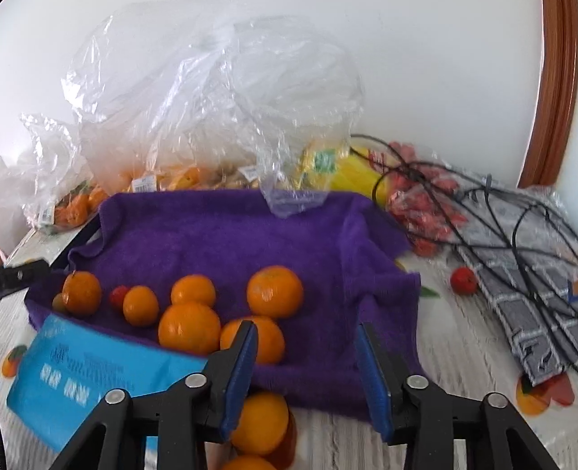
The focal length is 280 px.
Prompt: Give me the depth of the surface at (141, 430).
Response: Around 6 centimetres.

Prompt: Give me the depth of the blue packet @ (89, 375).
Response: Around 11 centimetres.

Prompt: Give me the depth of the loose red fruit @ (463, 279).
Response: Around 21 centimetres.

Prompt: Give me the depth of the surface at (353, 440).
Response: Around 13 centimetres.

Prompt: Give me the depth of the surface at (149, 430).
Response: Around 6 centimetres.

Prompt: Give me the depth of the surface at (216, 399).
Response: Around 7 centimetres.

